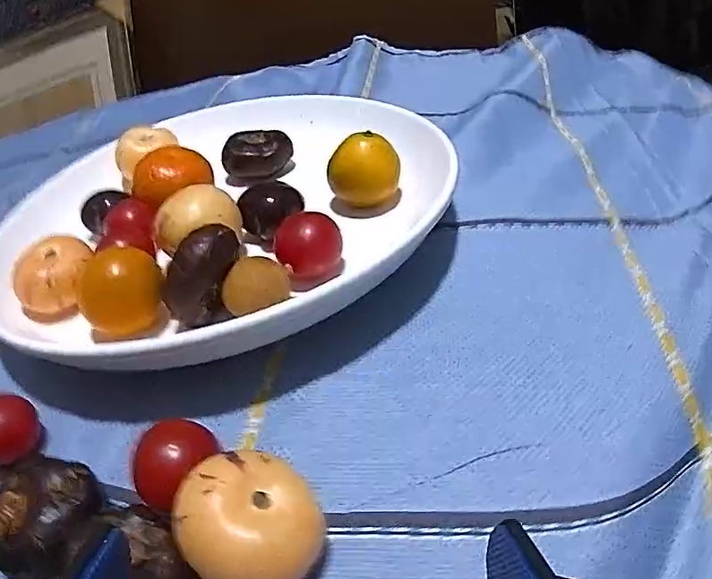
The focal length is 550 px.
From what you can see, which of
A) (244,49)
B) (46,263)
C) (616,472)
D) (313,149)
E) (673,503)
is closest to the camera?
(673,503)

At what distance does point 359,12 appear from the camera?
111.6 cm

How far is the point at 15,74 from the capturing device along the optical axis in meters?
1.154

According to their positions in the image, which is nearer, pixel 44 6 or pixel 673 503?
pixel 673 503

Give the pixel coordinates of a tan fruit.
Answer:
(250, 526)

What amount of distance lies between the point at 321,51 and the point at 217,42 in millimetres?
240

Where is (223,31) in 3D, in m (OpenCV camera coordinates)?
(-0.288, -0.606, 1.154)

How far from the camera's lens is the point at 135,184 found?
28.0cm

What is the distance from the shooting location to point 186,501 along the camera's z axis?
5.17 inches

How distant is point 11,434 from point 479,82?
428 mm

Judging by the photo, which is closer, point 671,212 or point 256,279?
point 256,279

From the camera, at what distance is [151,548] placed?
131mm

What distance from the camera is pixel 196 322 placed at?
209 mm

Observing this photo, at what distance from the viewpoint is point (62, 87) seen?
1.166 m

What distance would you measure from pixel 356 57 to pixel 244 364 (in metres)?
0.376

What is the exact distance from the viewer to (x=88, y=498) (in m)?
0.147

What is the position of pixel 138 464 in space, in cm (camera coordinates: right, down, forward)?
(-6.6, 5.2, 15.2)

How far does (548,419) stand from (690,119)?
1.067 feet
